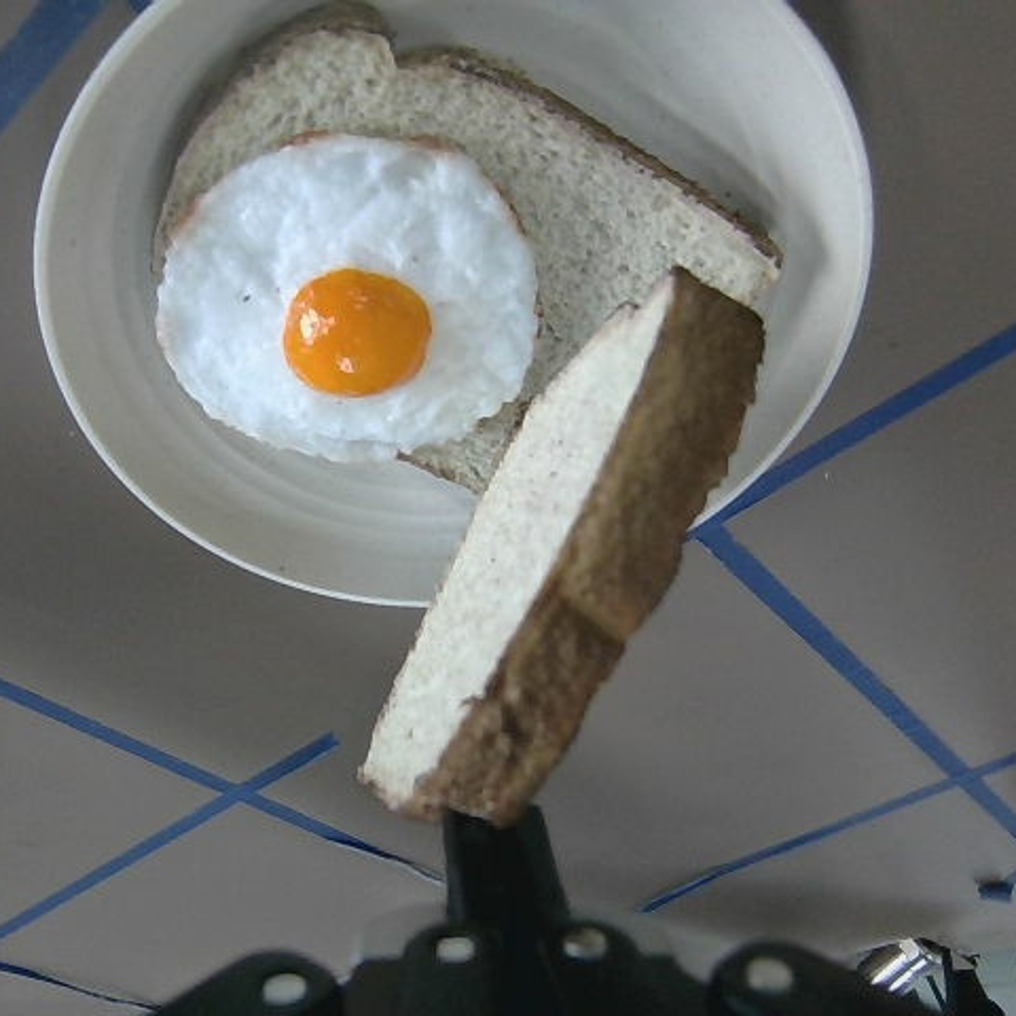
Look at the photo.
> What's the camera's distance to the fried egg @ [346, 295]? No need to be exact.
Looks like 23 centimetres.
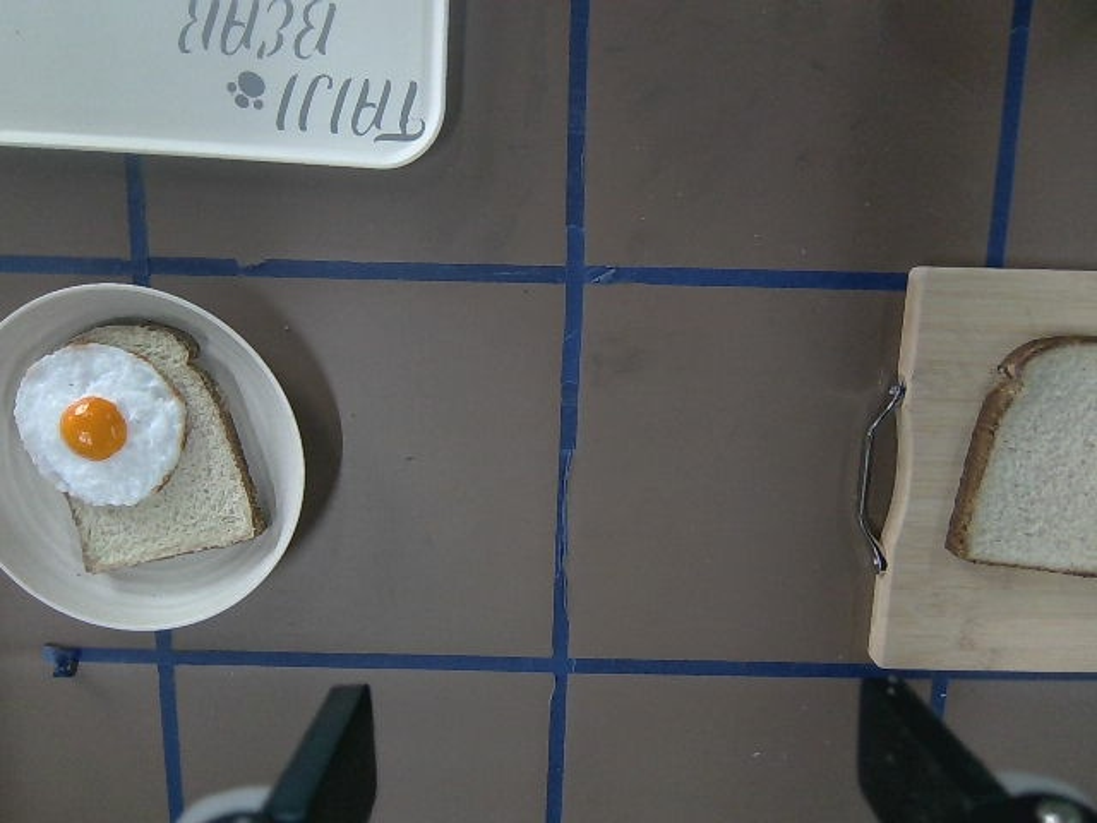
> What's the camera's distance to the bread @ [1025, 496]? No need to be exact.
Looks like 45 centimetres.
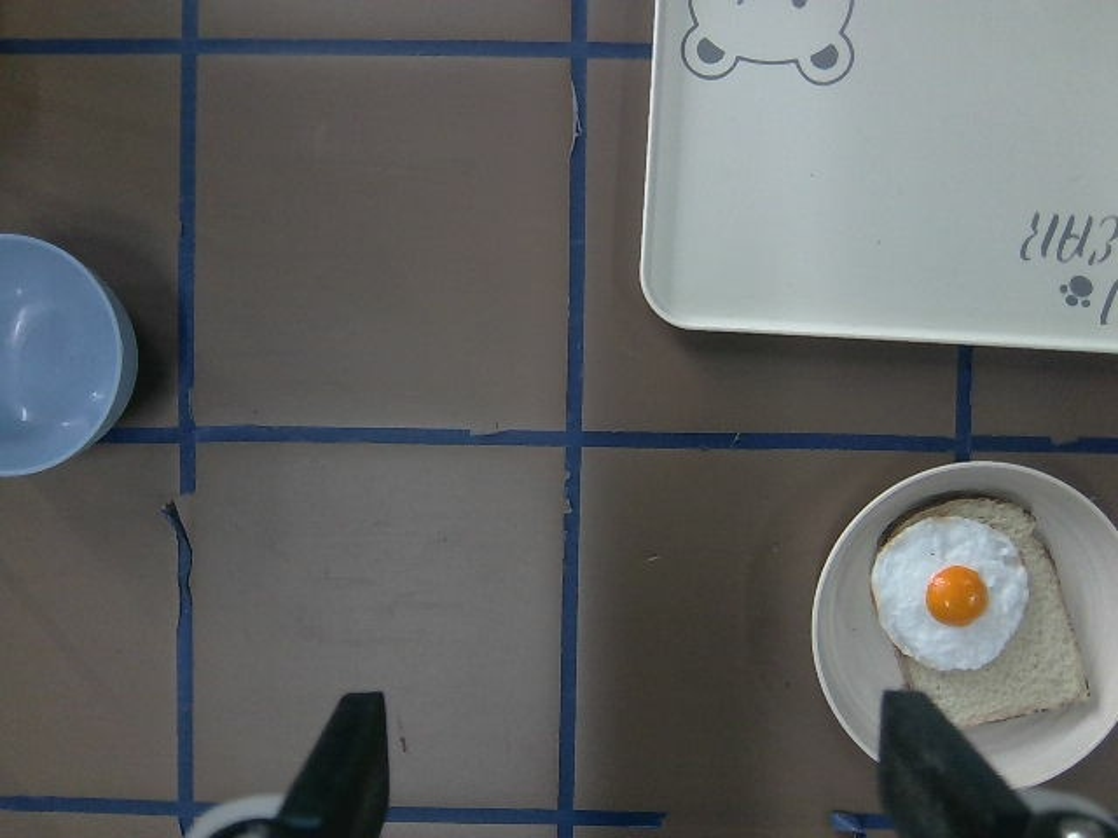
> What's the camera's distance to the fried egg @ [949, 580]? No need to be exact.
Looks like 47 centimetres.
